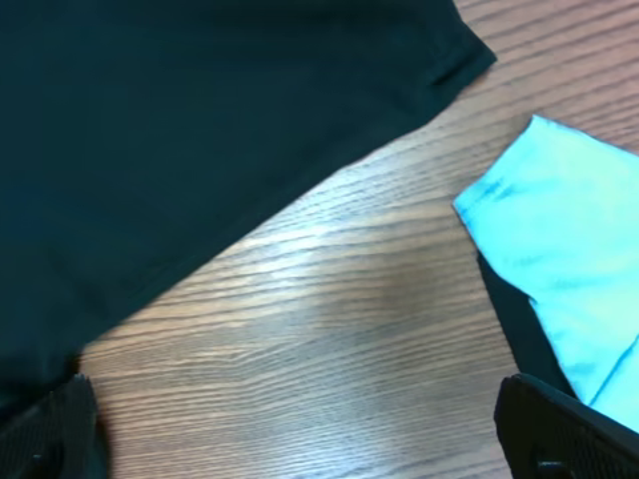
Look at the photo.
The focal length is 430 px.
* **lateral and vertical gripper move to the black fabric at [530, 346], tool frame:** 14.3 cm to the right and 9.8 cm down
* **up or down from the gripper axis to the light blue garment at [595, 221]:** down
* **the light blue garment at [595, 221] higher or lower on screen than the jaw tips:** higher
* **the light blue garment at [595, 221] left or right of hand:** right
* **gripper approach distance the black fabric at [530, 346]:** 14.0 cm
